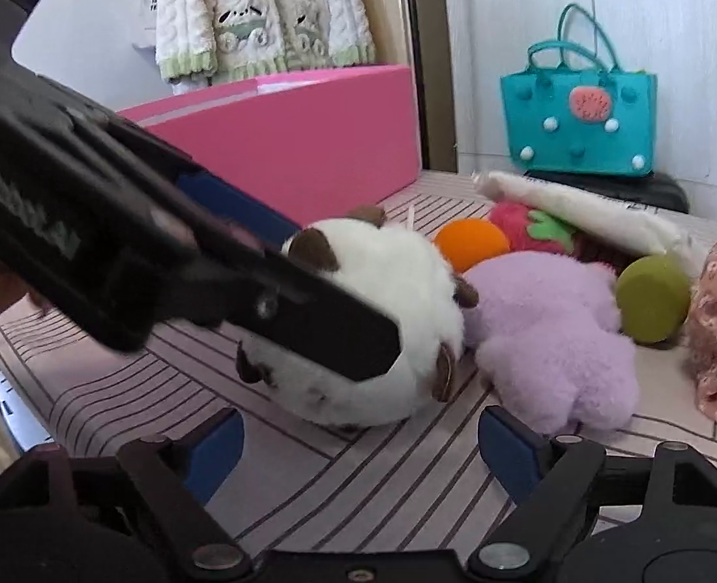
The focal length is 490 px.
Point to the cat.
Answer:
(409, 278)

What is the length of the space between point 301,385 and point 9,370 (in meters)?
0.21

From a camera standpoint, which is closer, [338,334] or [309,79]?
[338,334]

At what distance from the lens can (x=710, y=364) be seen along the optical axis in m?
0.16

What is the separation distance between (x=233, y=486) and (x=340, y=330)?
0.08 meters

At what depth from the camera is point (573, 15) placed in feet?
2.71

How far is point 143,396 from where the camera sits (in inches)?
8.31

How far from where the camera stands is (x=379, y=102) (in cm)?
39.4

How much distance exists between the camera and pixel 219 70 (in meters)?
0.97

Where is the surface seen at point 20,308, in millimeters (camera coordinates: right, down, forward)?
(-262, 11, 312)

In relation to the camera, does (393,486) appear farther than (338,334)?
Yes

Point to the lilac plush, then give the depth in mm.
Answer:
[554,343], 164 mm

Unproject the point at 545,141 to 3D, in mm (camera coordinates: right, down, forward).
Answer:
(348, -282, 835)

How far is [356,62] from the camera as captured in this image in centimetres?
112.0

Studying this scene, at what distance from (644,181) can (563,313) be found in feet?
2.59

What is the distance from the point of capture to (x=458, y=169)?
1148 millimetres

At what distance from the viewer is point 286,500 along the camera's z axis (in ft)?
0.51

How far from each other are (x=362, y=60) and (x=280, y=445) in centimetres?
114.4

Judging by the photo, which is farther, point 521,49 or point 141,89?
point 141,89
